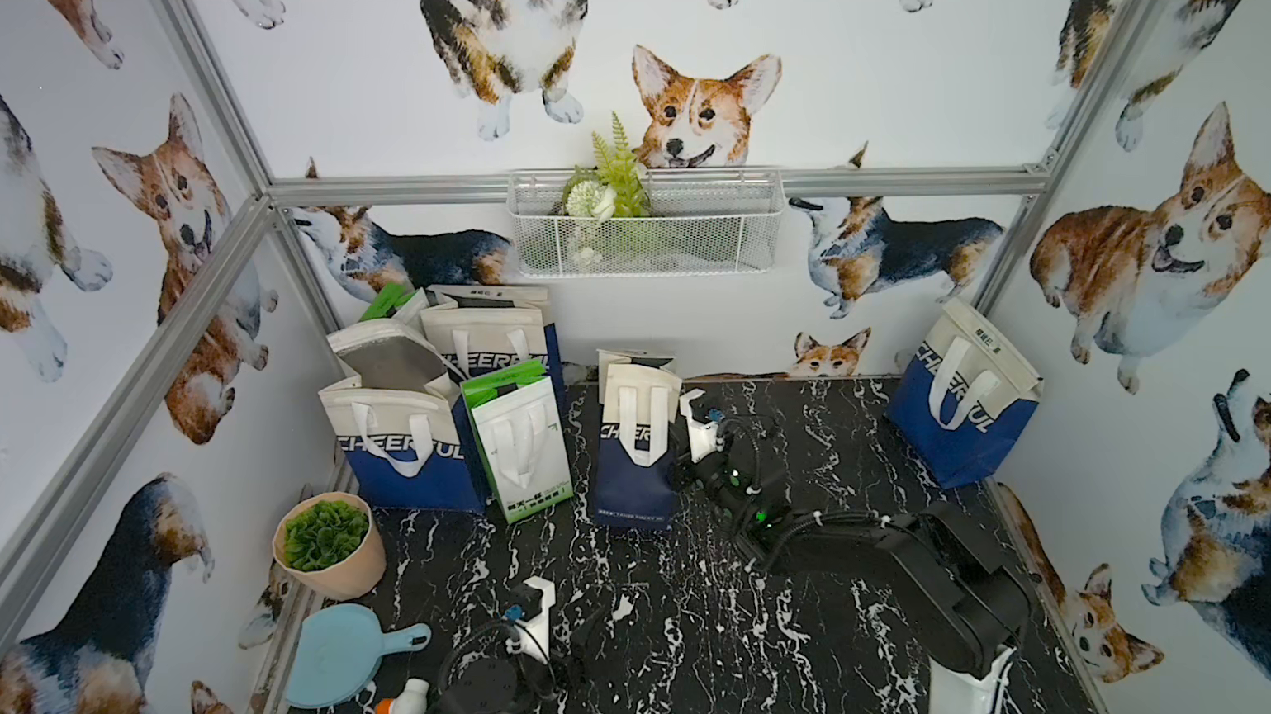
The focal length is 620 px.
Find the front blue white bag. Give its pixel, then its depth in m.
(478, 332), 0.991 m
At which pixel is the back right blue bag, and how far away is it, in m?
(968, 397), 0.979 m
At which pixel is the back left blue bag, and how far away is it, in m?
(405, 427), 0.882 m
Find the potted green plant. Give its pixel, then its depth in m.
(330, 544), 0.895 m
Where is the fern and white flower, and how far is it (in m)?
(614, 188), 0.835 m
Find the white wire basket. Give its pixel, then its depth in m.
(699, 221), 0.860 m
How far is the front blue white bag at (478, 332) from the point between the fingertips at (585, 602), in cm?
46.9
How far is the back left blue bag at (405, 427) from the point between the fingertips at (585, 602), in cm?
35.9
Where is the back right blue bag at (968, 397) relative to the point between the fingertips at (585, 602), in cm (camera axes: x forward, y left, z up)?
18.5, -59.3, 27.7
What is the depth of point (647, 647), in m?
0.899
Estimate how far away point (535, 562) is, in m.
0.989
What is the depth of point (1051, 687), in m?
0.860
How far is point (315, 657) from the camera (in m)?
0.896
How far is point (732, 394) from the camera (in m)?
1.232
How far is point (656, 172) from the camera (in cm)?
94.3
